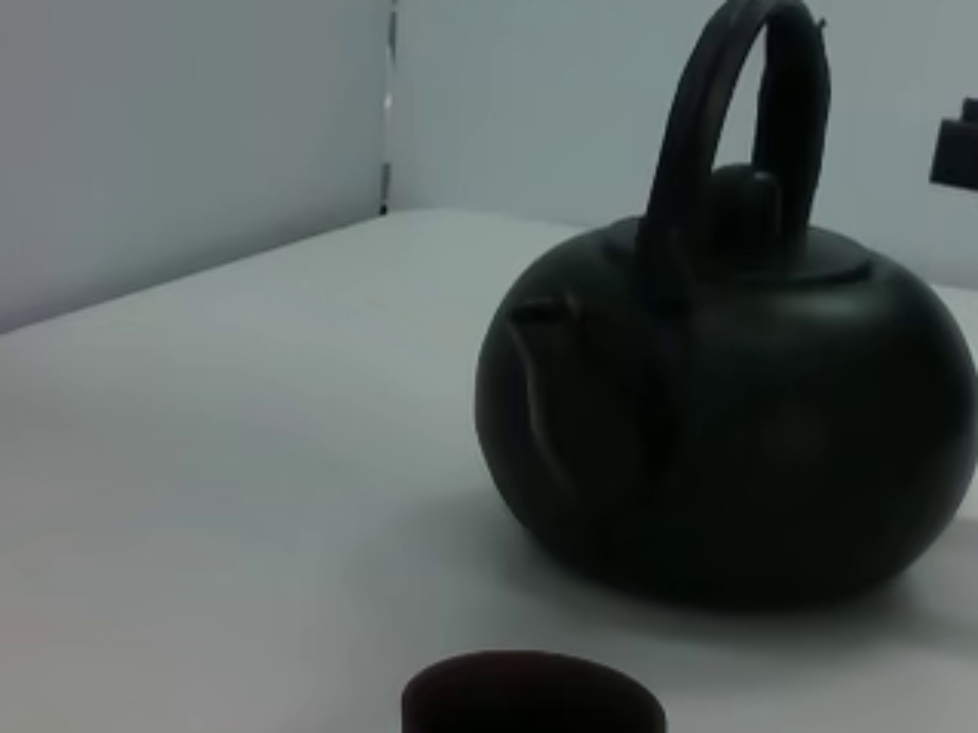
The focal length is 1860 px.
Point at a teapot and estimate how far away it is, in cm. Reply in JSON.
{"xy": [734, 400], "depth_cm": 45.2}
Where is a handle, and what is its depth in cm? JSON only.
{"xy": [694, 111], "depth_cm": 46.1}
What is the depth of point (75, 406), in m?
0.630
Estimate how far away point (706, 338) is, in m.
0.457
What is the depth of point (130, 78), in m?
0.773
